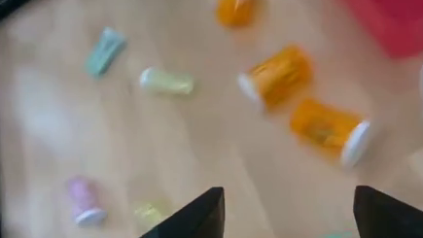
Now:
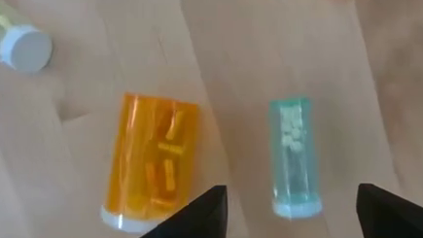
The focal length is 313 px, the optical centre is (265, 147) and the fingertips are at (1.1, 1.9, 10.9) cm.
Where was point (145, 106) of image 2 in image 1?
out of view
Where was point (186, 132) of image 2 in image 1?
out of view
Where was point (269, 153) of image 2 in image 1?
out of view
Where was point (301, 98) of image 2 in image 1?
[337, 235]
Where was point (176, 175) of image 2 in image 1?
out of view
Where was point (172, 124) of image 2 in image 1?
out of view
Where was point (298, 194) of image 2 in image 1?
out of view
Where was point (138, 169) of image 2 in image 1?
out of view
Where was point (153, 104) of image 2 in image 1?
out of view
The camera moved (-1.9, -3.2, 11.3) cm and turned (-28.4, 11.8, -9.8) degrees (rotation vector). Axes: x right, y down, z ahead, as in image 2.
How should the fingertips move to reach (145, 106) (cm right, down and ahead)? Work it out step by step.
Same point in image 1: out of view, so can't triangulate
Estimated depth ≈ 16.1 cm
Right of the camera = (x - centre x) · depth / focal length = (145 - 265) · 16.1 / 313 = -6.2 cm
Down from the camera = (y - centre y) · depth / focal length = (106 - 147) · 16.1 / 313 = -2.1 cm
Offset = (right, down, depth) - fingertips = (-6.2, -2.1, 16.1) - (1.1, 1.9, 10.9) = (-7.3, -4.0, 5.2) cm
Between the fingers? no
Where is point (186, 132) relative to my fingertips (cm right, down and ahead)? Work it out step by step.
Same point in image 1: out of view, so can't triangulate
Estimated depth ≈ 17.3 cm
Right of the camera = (x - centre x) · depth / focal length = (186 - 265) · 17.3 / 313 = -4.4 cm
Down from the camera = (y - centre y) · depth / focal length = (132 - 147) · 17.3 / 313 = -0.8 cm
Offset = (right, down, depth) - fingertips = (-4.4, -0.8, 17.3) - (1.1, 1.9, 10.9) = (-5.5, -2.7, 6.4) cm
Between the fingers? no
